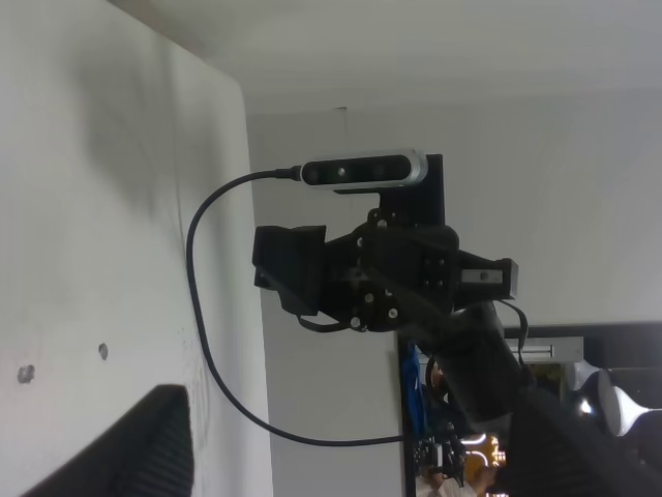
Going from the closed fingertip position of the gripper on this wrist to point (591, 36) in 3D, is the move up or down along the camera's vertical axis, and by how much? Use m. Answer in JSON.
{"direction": "up", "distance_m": 0.187}

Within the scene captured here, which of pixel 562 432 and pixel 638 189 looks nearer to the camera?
pixel 562 432

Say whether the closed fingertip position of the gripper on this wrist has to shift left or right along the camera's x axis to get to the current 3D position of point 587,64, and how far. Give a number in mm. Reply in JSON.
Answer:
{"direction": "right", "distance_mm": 209}

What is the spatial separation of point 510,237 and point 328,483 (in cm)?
32.8

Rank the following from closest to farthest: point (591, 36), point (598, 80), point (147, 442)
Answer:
point (147, 442) → point (591, 36) → point (598, 80)

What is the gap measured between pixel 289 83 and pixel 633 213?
0.396m

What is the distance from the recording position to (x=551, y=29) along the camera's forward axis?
1.432 feet

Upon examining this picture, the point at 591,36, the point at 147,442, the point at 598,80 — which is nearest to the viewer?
the point at 147,442

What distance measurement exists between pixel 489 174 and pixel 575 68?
0.145m

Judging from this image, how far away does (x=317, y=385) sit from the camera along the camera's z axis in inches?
25.97

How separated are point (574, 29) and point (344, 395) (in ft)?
1.339

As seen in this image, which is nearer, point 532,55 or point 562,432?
point 562,432

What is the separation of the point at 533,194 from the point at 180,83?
427mm

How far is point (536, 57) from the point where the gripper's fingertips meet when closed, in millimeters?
450

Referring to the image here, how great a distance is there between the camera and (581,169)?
0.663 metres

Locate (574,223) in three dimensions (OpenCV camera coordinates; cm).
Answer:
(25.3, -3.1, 67.2)

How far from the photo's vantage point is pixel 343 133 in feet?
2.145

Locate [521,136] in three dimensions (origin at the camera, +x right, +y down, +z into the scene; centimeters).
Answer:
(19.3, -12.1, 65.8)

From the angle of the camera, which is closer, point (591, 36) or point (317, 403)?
point (591, 36)

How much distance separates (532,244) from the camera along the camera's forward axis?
0.676 metres

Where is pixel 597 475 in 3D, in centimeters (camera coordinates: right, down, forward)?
(3.6, 3.1, 8.7)

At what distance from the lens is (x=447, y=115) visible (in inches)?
25.88

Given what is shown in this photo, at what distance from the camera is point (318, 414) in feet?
2.185

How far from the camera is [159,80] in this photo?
1.099 ft

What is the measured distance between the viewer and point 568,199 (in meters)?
0.668

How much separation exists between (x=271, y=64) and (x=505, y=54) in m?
0.180

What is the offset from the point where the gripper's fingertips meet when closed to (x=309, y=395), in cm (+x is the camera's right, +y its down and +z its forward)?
(-3.2, 12.0, 53.8)
